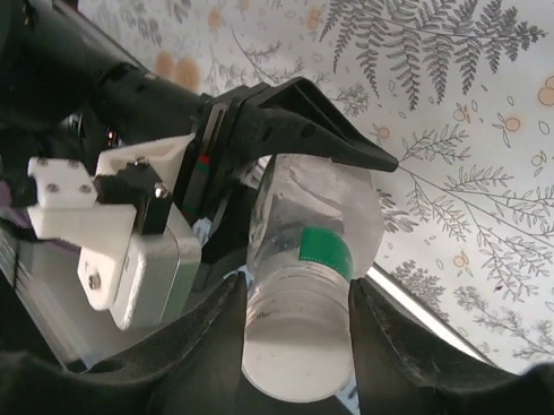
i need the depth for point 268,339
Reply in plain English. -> I'd say 0.138 metres.
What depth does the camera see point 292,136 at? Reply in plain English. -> About 0.210 metres from the camera.
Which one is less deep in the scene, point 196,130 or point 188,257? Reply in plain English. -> Point 188,257 is in front.
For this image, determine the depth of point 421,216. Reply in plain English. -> 0.315 metres, roughly.
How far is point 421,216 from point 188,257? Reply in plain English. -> approx 0.206 metres
